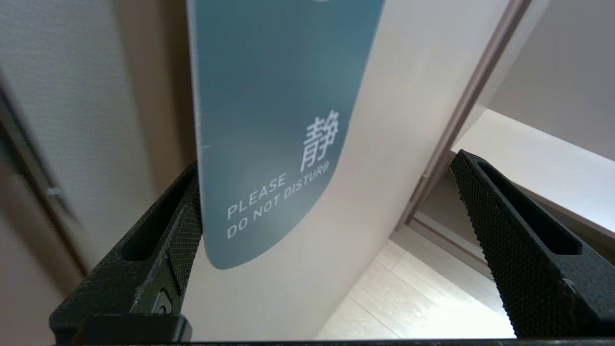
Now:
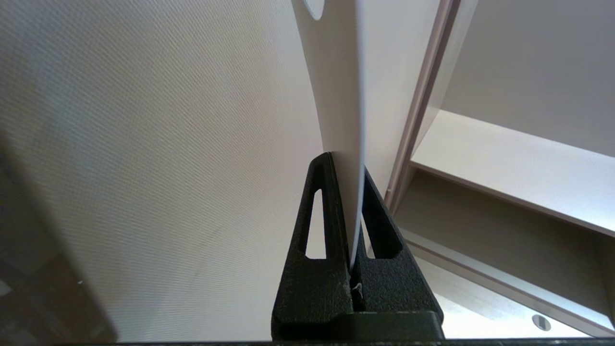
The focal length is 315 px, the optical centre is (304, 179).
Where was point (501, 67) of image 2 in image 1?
[558, 76]
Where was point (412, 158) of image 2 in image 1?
[452, 149]
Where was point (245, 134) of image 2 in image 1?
hidden
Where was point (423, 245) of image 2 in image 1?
[447, 237]
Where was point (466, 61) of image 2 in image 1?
[523, 65]
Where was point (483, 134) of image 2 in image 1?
[526, 140]
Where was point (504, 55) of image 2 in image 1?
[564, 63]
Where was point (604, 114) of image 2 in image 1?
out of view
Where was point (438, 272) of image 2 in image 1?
[457, 265]
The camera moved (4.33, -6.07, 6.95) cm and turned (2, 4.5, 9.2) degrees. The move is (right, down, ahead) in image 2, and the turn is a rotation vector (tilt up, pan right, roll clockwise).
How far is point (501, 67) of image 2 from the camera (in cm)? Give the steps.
Match in image 1: (558, 76)
Lens distortion: too large to triangulate
Estimated depth ≈ 107.4 cm
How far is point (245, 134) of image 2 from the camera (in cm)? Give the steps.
Match in image 1: hidden, so can't triangulate
Estimated depth ≈ 20.3 cm
